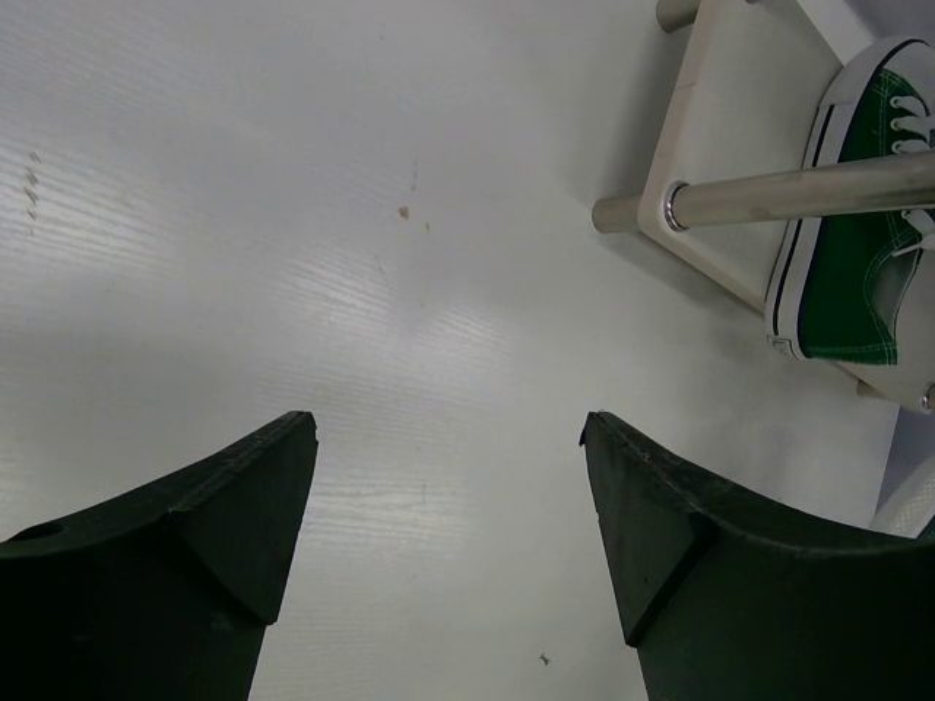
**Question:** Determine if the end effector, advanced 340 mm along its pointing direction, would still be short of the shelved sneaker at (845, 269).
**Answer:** No

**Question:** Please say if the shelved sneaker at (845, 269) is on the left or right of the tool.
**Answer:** right

